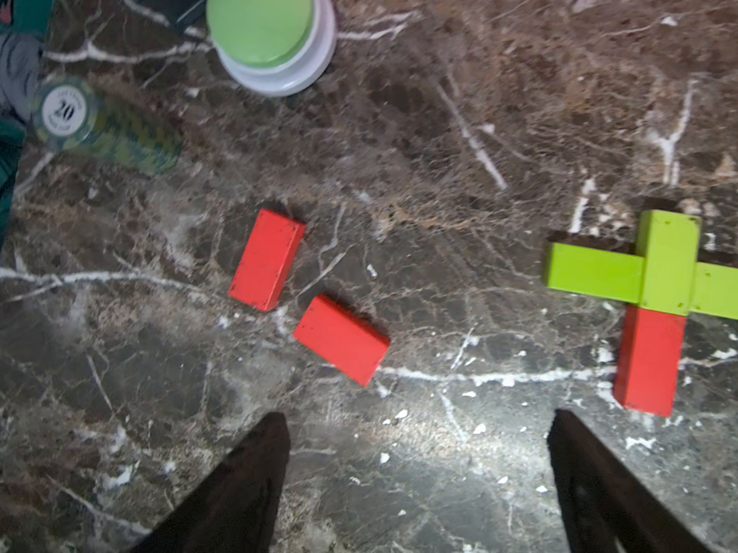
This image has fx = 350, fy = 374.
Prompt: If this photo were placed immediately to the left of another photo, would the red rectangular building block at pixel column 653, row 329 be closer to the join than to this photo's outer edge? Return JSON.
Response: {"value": "yes"}

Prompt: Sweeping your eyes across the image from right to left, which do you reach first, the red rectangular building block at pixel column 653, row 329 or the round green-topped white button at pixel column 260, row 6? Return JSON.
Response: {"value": "the red rectangular building block"}

